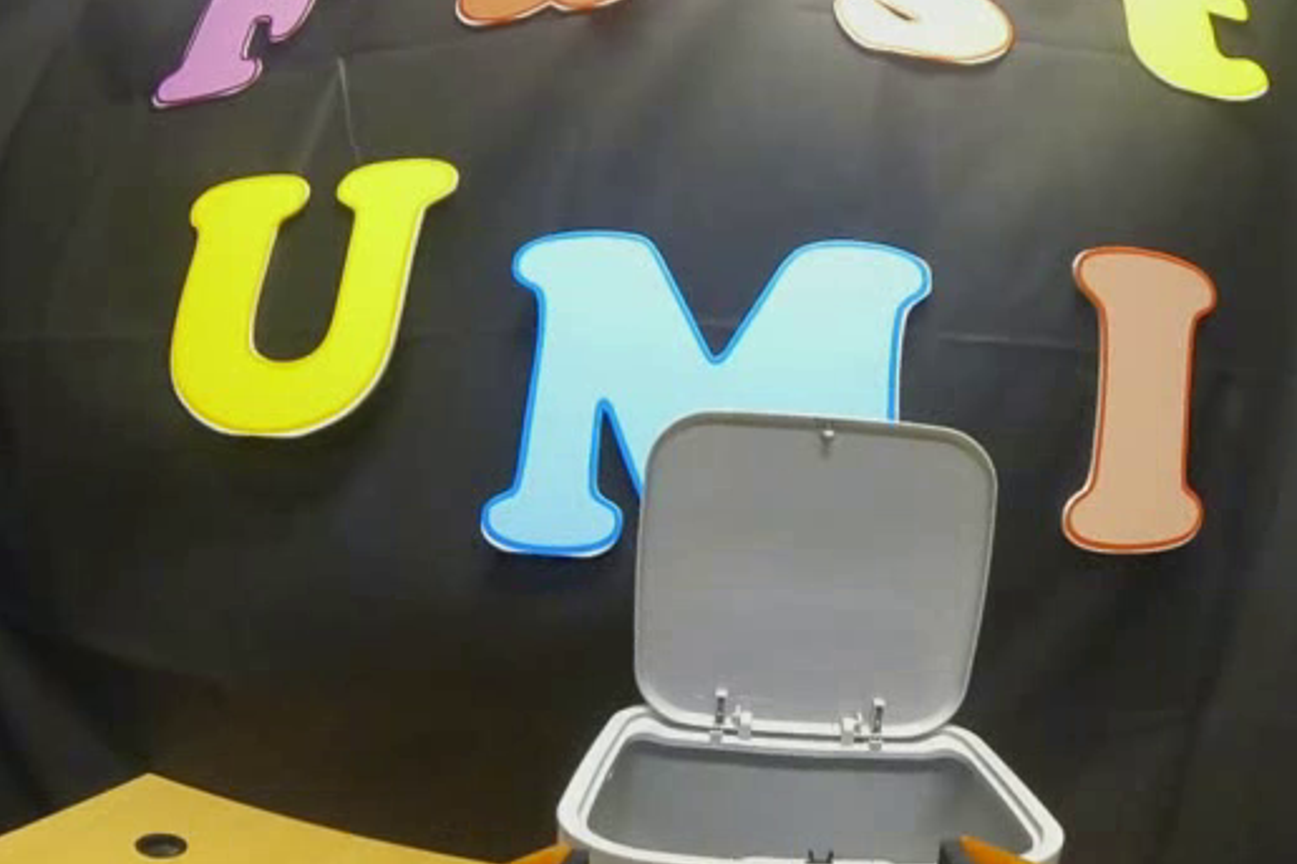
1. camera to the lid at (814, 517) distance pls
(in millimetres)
422 mm.
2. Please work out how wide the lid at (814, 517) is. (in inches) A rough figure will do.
7 in.
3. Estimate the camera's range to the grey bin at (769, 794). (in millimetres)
441 mm.
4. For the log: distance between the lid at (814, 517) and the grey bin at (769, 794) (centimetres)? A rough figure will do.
19 cm.
